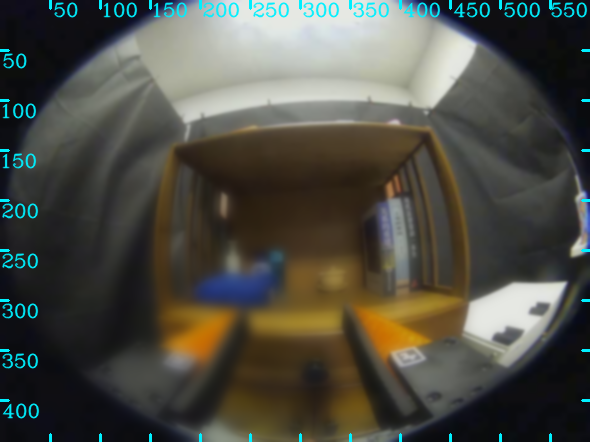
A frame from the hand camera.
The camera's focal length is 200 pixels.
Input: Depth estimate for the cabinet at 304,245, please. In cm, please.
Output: 64.2 centimetres
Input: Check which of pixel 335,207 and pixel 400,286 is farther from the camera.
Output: pixel 335,207
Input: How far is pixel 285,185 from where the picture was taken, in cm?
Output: 64.3 centimetres
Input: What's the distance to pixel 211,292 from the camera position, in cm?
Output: 38.7 centimetres
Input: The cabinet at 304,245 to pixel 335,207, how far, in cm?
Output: 17.9 centimetres
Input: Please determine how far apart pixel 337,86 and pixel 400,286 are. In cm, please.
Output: 184.2 centimetres
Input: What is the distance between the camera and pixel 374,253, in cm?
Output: 47.1 centimetres
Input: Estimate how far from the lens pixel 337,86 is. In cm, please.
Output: 137.9 centimetres
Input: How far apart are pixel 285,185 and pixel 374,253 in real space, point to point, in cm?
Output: 36.2 centimetres
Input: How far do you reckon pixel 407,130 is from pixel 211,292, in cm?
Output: 58.2 centimetres
